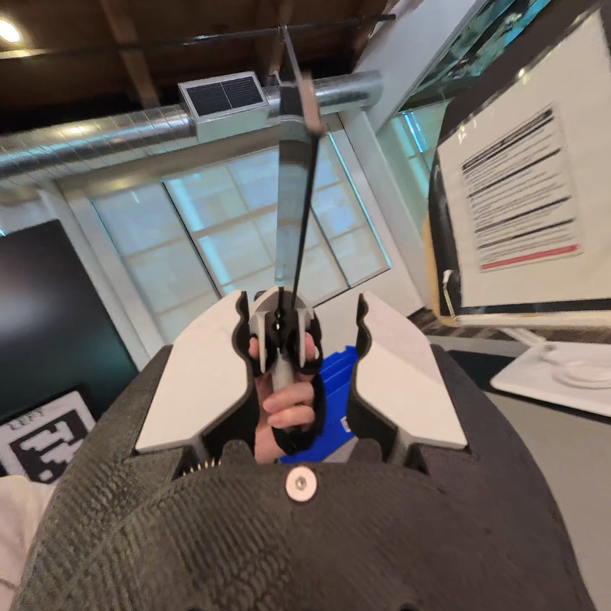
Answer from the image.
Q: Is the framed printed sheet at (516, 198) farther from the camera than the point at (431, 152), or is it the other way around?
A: point at (431, 152)
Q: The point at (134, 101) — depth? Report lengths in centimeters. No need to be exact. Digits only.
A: 246
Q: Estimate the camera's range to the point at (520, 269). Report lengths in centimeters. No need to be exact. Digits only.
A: 35
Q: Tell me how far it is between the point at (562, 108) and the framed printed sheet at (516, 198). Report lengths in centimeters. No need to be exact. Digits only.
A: 10
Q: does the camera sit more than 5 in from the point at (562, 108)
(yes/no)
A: Yes
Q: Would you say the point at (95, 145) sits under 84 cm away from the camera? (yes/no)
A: No
